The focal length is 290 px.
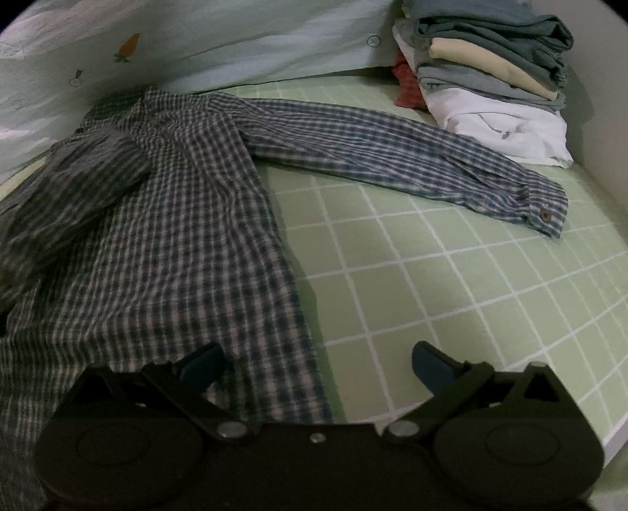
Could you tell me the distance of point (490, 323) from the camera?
0.537 ft

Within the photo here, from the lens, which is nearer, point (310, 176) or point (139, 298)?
point (139, 298)

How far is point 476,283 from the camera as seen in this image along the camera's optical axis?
7.18 inches

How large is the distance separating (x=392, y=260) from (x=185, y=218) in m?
0.17

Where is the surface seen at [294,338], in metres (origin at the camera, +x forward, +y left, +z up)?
(0.151, 0.013, -0.033)

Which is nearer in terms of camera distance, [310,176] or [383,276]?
[383,276]

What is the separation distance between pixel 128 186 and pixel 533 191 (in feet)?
1.32

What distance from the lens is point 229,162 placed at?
23.8 cm

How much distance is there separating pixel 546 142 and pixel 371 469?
0.44 meters

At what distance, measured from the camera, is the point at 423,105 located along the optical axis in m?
0.37

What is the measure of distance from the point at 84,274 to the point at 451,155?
365mm

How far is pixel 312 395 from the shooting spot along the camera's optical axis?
0.436 ft

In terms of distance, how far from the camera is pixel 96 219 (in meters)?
0.22

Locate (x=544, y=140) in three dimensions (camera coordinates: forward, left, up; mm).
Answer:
(281, -306, 182)

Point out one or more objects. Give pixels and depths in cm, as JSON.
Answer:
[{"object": "green grid bedsheet", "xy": [451, 283], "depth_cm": 18.3}]

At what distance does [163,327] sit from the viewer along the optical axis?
157 mm

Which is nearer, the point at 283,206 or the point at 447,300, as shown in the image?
the point at 447,300

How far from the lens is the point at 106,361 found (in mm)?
145
